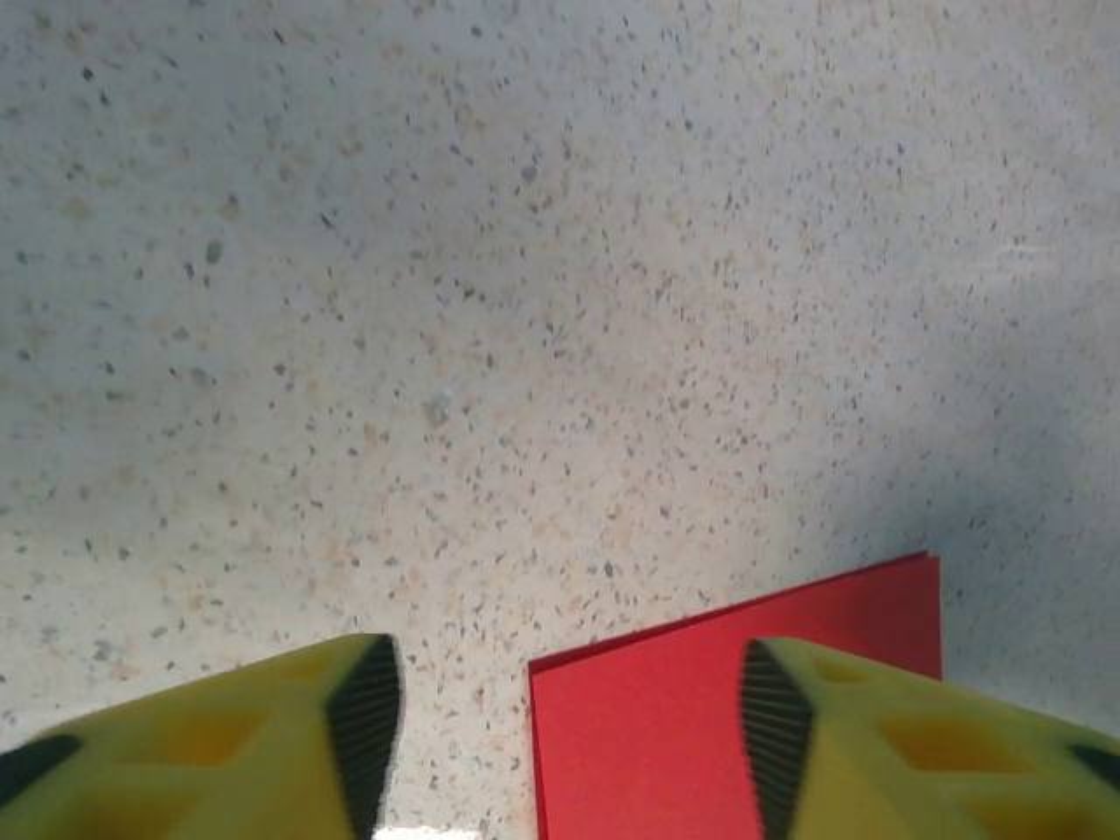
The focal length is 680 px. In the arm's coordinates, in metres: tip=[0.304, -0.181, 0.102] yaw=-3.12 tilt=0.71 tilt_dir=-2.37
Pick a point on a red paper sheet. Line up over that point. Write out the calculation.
Red paper sheet: at (639, 756)
Spot straight below the gripper: (378, 549)
Offset right in the picture ≈ 0.082 m
Offset up in the picture ≈ -0.075 m
Picture right, in the arm's axes = (cos(yaw), sin(yaw)) = (cos(-3.12), sin(-3.12)) = (-1.000, -0.022)
Picture up, in the arm's axes = (-sin(yaw), cos(yaw)) = (0.022, -1.000)
Move = offset right × picture right + offset up × picture up = 0.082 × (-1.000, -0.022) + (-0.075) × (0.022, -1.000) = (-0.084, 0.073) m
Target = tip + move = (0.304, -0.181) + (-0.084, 0.073) = (0.220, -0.108) m
Length of the move = √((-0.084)² + 0.073²) = 0.111 m
Lined up before moving (within 0.02 m)? 0.111 ≥ 0.02, so no
